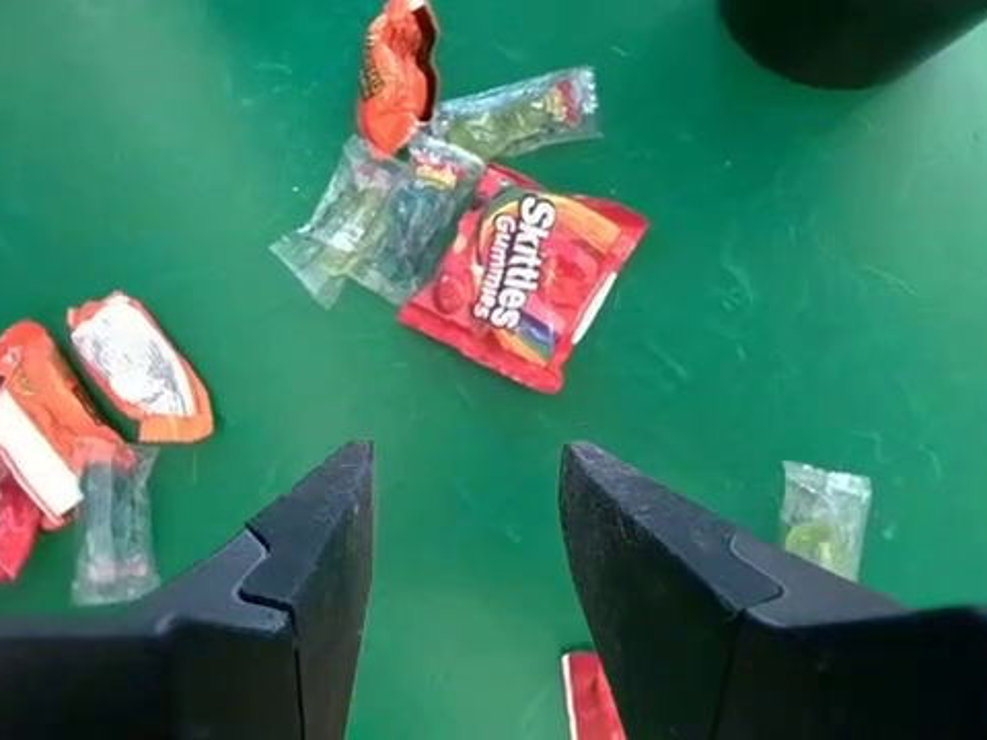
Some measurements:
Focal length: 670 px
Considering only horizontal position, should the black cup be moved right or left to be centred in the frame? left
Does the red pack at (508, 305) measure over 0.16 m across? no
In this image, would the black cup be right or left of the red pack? right
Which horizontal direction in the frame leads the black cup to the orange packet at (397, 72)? left
